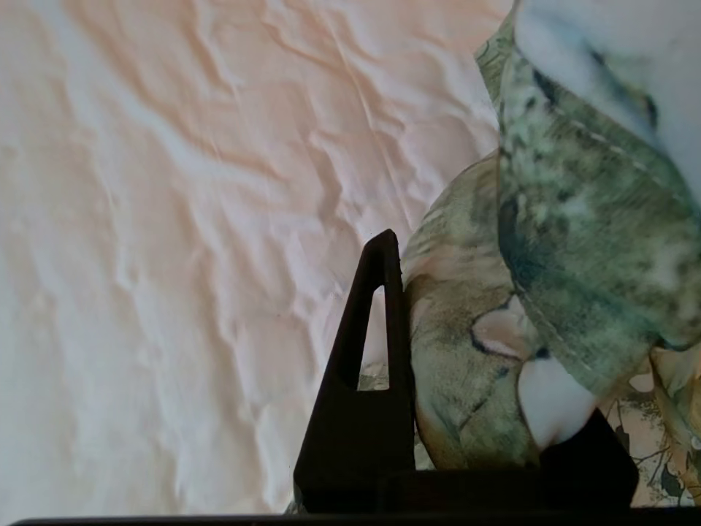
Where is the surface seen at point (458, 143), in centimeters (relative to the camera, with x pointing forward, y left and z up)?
(41.6, -9.7, 10.6)

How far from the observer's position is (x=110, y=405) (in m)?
0.39

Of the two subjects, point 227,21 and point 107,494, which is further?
point 227,21

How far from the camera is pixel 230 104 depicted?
1.405 ft

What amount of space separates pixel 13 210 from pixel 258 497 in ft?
1.03

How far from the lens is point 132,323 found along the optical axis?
402 millimetres

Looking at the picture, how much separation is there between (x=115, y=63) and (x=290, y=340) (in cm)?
29.2

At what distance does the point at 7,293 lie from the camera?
15.98 inches

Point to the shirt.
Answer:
(472, 351)

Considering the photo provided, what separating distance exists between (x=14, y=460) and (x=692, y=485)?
1.712 feet

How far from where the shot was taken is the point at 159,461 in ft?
1.25

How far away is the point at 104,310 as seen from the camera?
403 mm

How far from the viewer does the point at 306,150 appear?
419 millimetres

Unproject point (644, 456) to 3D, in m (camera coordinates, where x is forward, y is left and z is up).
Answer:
(0.352, -0.232, -0.153)

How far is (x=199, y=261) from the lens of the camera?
16.09 inches
